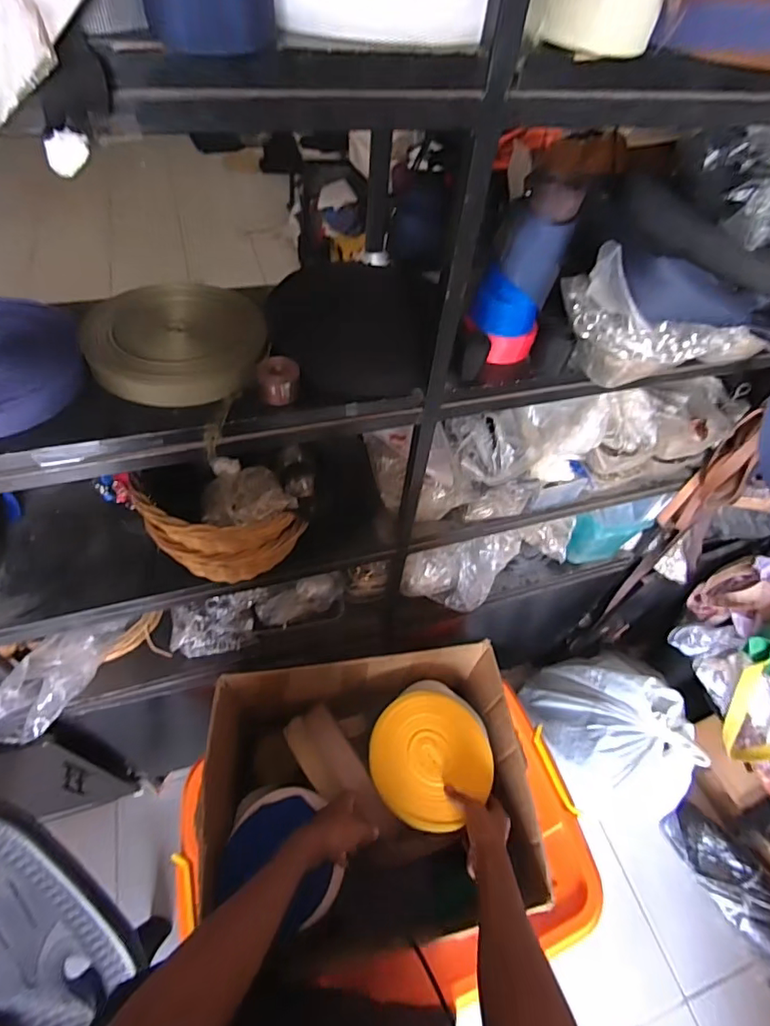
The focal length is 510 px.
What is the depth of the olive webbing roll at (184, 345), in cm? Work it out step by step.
Opposite edges: (80, 344), (265, 344)
True size ≈ 18.4 cm
Size in pixels = 265 − 80 = 185 px
Distance from the camera = focal length × true size / size in pixels = 510 × 18.4 / 185 = 50.7 cm
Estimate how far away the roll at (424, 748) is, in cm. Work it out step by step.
Opposite edges: (431, 682), (431, 833)
True size ≈ 22.3 cm
Size in pixels = 833 − 682 = 151 px
Distance from the camera = focal length × true size / size in pixels = 510 × 22.3 / 151 = 75.3 cm
